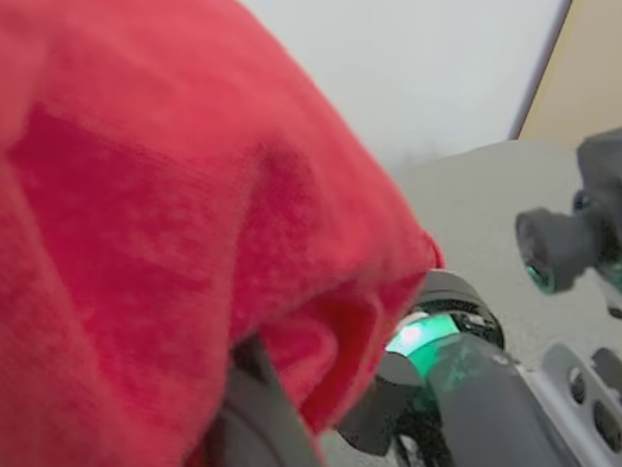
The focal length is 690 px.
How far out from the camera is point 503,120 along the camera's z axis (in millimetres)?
1667

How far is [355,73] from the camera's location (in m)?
1.06

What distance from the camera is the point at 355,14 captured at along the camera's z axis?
39.34 inches

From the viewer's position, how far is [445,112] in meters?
1.39

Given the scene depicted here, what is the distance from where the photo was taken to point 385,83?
3.768 ft

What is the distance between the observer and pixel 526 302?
694 millimetres

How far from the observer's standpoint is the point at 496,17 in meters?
1.39

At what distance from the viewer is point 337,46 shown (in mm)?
992
